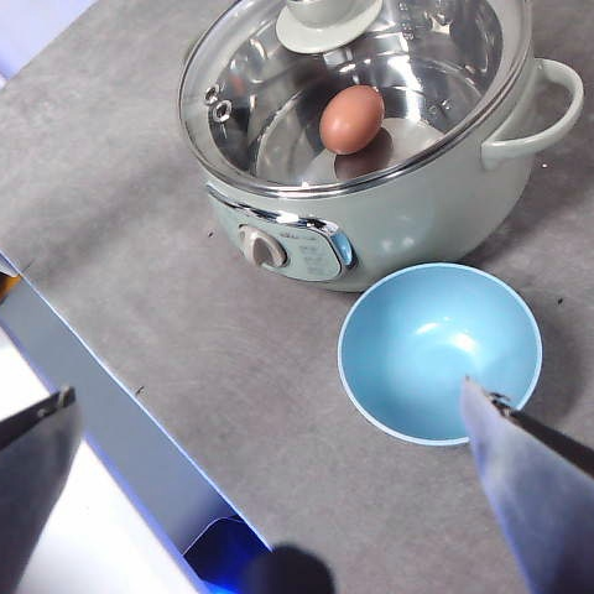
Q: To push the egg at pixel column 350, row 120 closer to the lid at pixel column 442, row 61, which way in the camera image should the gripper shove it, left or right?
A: right
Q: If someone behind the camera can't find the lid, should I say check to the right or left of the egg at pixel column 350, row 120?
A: right
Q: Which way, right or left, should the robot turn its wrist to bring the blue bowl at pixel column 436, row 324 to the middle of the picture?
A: right
